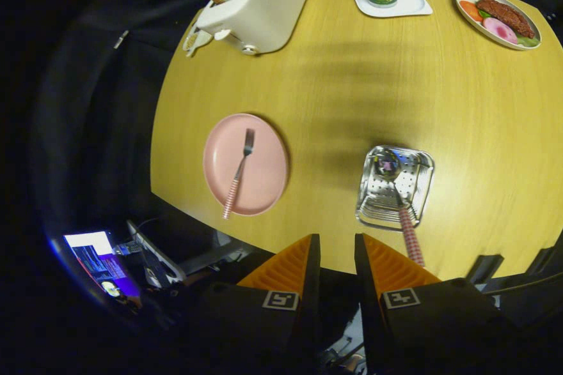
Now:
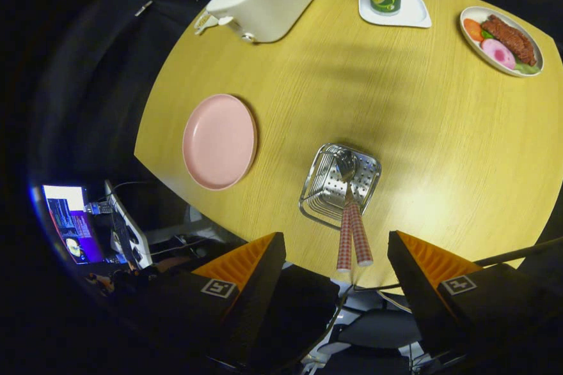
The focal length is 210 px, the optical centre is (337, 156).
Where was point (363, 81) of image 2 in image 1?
[383, 76]
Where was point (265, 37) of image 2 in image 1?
[268, 46]
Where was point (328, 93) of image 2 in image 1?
[351, 93]
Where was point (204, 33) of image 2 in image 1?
[196, 54]
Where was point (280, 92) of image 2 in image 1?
[299, 100]
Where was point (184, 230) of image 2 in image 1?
[215, 256]
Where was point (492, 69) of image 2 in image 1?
[499, 46]
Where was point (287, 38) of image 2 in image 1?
[290, 44]
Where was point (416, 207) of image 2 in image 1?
[464, 193]
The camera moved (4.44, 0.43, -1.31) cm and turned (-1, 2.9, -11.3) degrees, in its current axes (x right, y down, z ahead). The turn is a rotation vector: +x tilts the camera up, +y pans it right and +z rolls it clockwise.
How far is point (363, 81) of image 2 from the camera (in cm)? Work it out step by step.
In image 1: (383, 76)
Lens distortion: too large to triangulate
Depth by eye ~ 32.6 cm
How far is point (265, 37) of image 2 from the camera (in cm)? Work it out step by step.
In image 1: (268, 46)
Lens distortion: too large to triangulate
Depth by eye ~ 33.9 cm
